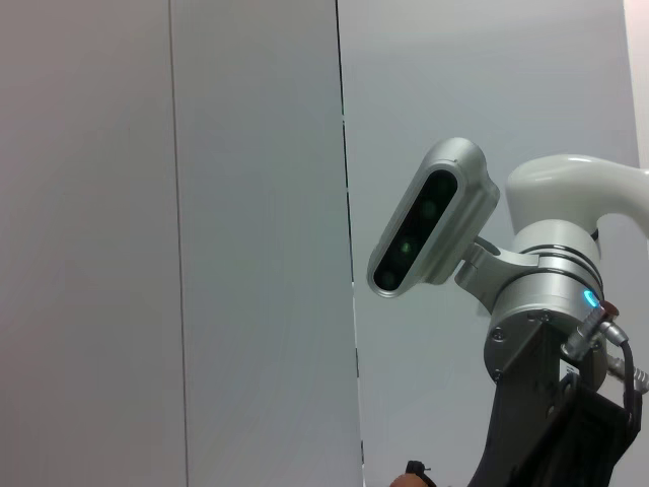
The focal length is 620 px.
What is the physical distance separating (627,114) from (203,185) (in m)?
0.551

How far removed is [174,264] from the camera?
0.586 m

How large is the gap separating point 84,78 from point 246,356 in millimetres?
330

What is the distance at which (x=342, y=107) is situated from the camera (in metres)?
0.949

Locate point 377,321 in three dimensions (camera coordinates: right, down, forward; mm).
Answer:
(90, 112, 922)

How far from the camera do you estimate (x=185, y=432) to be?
58.0 cm

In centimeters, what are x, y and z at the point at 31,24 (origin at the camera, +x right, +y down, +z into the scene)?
(-21.6, -16.7, 47.1)

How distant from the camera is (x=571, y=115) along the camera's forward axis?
825 mm

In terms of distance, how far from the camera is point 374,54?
0.934m

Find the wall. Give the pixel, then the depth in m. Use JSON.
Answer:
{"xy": [203, 203], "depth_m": 0.634}

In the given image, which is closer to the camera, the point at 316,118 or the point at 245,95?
the point at 245,95

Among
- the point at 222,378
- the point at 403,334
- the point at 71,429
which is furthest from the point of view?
the point at 403,334

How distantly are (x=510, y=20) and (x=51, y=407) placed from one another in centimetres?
74.9

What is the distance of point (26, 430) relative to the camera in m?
0.431

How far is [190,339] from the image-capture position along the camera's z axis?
59.8cm

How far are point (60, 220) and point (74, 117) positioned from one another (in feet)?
0.283

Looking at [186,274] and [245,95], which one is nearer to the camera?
[186,274]

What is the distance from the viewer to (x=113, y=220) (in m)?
0.519
